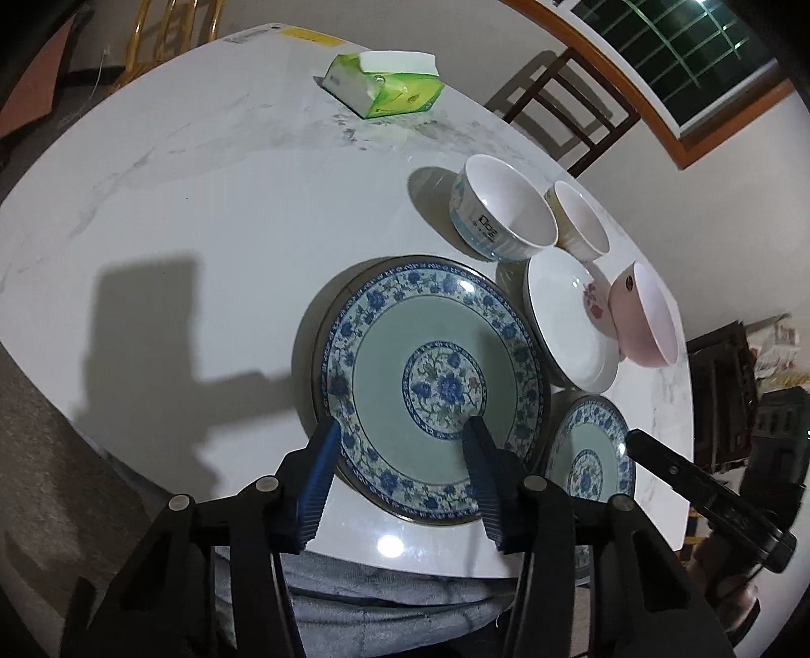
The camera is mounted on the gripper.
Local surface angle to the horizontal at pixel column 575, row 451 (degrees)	3 degrees
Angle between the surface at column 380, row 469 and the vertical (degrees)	63 degrees
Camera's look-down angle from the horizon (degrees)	57 degrees
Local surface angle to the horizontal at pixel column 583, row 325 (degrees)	13 degrees
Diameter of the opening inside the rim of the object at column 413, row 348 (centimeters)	17.9 centimetres
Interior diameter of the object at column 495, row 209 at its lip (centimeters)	10.9 centimetres
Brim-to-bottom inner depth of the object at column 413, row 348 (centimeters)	1.6 centimetres
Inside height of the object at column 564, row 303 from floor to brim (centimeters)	2.9 centimetres
